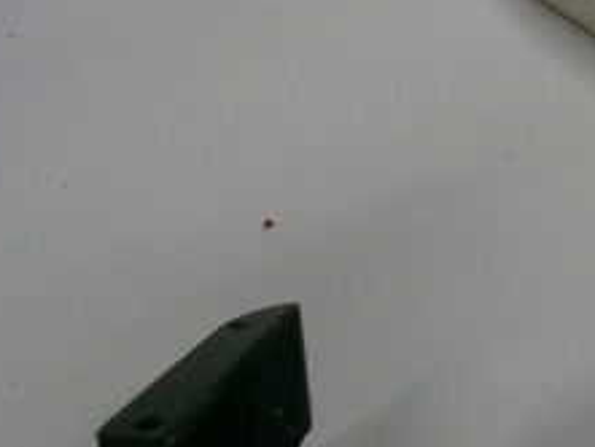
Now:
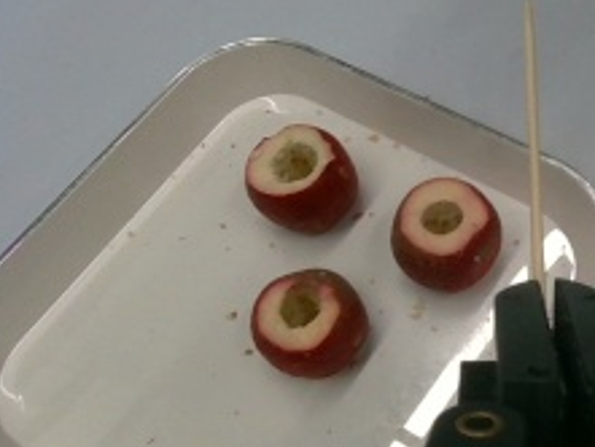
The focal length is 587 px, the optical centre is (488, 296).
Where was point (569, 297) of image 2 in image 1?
on the gripper
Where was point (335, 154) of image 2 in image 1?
out of view
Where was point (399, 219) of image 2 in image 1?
out of view
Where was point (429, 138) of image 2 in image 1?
out of view
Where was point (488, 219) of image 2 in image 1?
out of view
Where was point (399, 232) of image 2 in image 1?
out of view
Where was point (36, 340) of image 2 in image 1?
out of view
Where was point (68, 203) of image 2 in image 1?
out of view
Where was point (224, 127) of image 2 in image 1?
out of view
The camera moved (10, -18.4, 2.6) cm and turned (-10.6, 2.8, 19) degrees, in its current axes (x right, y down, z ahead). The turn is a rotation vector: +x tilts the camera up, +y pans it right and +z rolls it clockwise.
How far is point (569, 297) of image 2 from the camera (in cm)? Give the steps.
In image 1: it moves with the camera, so can't triangulate
Estimated depth ≈ 9.4 cm
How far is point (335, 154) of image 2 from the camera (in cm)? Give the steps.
In image 1: out of view, so can't triangulate
Estimated depth ≈ 16.6 cm
